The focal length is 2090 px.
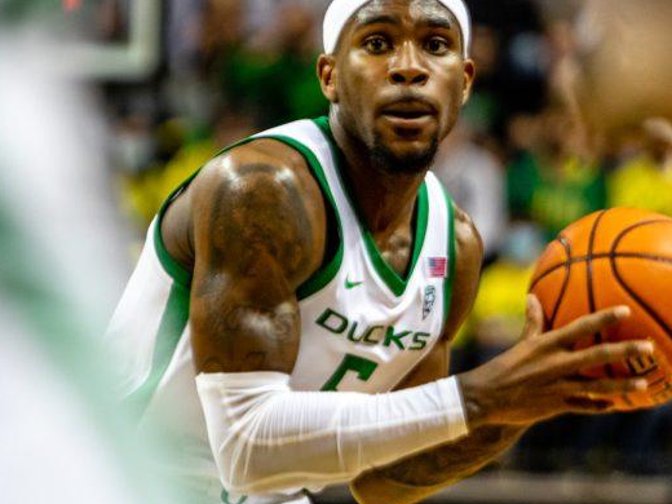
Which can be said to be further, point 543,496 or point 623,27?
point 543,496

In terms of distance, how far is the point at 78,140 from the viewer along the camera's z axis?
121cm

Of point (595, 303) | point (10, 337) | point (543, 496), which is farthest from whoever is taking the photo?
point (543, 496)

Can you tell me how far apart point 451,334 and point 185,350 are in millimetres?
782

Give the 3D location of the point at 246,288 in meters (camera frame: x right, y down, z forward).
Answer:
(-0.20, 0.08, 4.65)

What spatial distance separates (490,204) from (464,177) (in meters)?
0.23

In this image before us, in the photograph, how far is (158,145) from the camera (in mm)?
13434

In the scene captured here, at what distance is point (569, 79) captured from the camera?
233 cm

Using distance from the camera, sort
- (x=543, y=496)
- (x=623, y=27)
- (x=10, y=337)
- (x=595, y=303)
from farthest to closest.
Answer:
1. (x=543, y=496)
2. (x=595, y=303)
3. (x=623, y=27)
4. (x=10, y=337)

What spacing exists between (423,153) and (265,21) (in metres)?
9.19

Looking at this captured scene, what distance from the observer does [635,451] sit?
41.4ft

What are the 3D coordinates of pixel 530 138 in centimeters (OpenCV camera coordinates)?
(122, -71, 1312)

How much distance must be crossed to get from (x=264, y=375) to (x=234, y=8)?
9.49 meters

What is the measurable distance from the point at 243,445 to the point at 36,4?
11.5 feet

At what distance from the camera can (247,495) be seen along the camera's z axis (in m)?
5.09

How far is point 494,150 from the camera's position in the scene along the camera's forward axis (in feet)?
43.3

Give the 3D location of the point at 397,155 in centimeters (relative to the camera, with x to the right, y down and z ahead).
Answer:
(14, -22, 486)

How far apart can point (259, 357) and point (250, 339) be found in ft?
0.15

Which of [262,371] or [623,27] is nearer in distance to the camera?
[623,27]

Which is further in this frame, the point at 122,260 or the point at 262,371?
the point at 262,371

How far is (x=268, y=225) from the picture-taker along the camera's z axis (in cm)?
471

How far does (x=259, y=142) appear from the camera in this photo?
495cm

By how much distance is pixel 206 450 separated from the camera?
5065 mm
